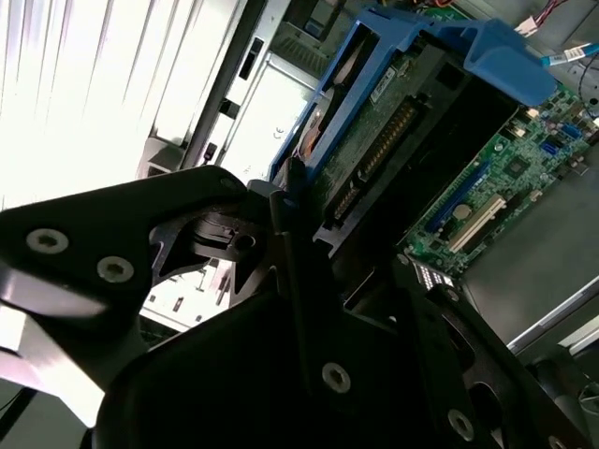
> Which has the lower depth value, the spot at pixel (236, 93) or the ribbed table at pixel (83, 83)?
The spot at pixel (236, 93)
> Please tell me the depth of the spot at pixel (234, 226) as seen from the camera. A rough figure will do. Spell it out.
Eleven centimetres
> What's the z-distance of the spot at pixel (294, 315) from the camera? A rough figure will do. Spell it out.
Eight centimetres
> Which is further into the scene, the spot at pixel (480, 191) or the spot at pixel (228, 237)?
The spot at pixel (480, 191)
